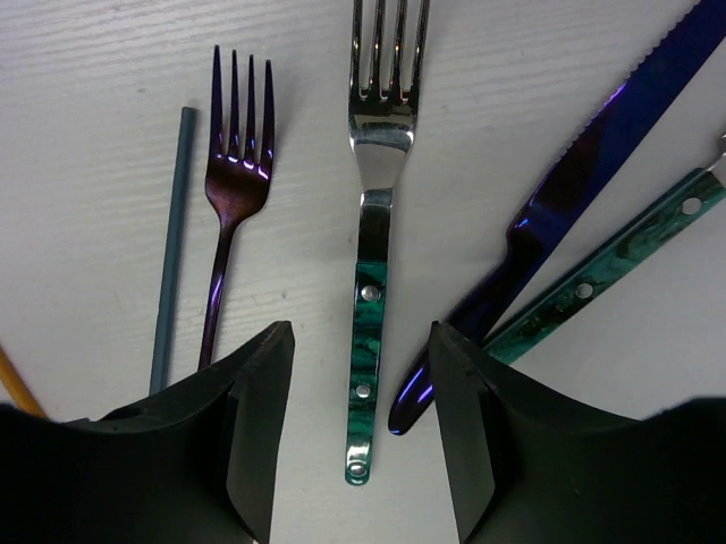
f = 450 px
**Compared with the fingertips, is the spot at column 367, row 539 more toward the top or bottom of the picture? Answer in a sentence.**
The spot at column 367, row 539 is nearer the bottom of the picture than the fingertips.

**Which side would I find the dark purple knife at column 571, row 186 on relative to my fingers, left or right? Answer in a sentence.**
Measured against the claw, the dark purple knife at column 571, row 186 lies right.

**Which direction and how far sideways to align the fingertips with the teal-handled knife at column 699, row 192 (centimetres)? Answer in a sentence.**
The lateral shift required before the jaws line up with the teal-handled knife at column 699, row 192 is 11.9 centimetres right.

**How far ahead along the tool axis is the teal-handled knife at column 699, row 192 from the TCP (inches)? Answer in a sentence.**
The remaining forward travel before the fingers are even with the teal-handled knife at column 699, row 192 is 1.6 inches.

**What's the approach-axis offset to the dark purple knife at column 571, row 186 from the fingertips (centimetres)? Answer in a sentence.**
Looking down the gripper's axis, the fingertips are behind the dark purple knife at column 571, row 186 by 4.5 centimetres.

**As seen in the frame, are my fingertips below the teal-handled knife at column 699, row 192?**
Yes.

